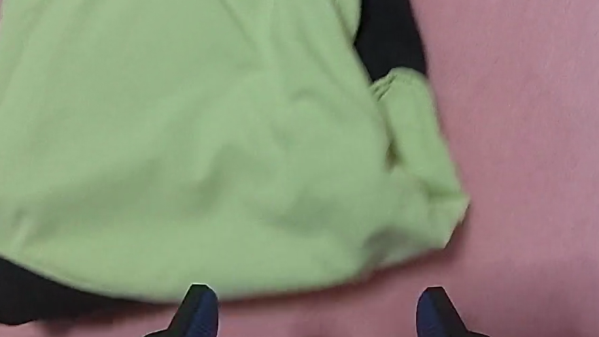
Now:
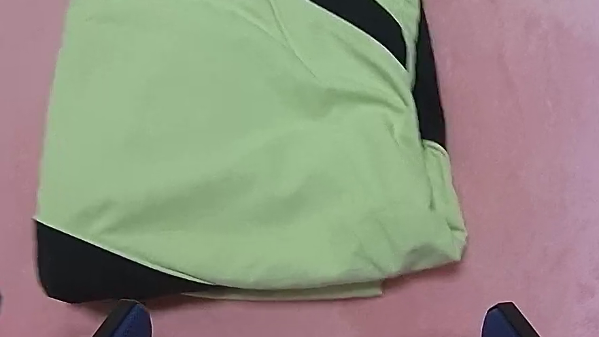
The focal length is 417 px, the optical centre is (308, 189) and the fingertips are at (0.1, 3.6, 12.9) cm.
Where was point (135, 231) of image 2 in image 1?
[49, 243]
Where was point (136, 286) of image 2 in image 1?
[59, 304]
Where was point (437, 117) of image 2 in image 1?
[406, 31]
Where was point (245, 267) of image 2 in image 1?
[157, 274]
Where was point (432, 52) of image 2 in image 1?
out of view
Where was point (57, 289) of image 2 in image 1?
[4, 314]
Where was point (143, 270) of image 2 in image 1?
[55, 287]
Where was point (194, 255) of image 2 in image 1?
[105, 264]
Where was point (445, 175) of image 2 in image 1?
[421, 104]
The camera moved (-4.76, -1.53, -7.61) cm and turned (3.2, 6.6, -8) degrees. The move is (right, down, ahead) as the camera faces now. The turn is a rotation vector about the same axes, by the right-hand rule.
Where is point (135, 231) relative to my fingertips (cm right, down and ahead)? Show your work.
Same point in image 1: (49, 243)
Lens distortion: too large to triangulate
Estimated depth ≈ 27.4 cm
Right of the camera ≈ -12.1 cm
Down from the camera ≈ 3.0 cm
From the fingertips = (right, down, depth) - fingertips = (-12.1, 3.0, 27.4) - (0.1, 3.6, 12.9) = (-12.2, -0.6, 14.5) cm
Would the fingertips close on that exact spot? no
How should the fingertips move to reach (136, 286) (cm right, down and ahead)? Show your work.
Same point in image 1: (59, 304)
Lens distortion: too large to triangulate
Estimated depth ≈ 27.1 cm
Right of the camera ≈ -12.1 cm
Down from the camera ≈ 6.9 cm
From the fingertips = (right, down, depth) - fingertips = (-12.1, 6.9, 27.1) - (0.1, 3.6, 12.9) = (-12.2, 3.3, 14.2) cm
Would the fingertips close on that exact spot? no
